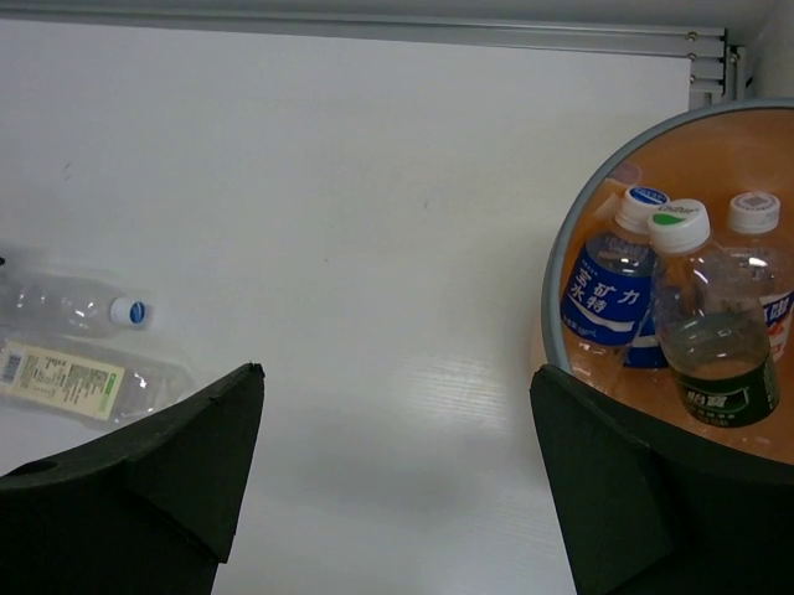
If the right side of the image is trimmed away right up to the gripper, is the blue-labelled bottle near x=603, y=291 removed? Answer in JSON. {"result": "yes"}
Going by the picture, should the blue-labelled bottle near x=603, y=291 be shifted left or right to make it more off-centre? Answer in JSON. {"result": "right"}
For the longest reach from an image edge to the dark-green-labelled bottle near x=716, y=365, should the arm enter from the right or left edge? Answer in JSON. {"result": "left"}
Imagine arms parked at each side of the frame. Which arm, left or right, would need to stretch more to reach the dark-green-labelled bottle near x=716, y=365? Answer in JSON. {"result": "left"}
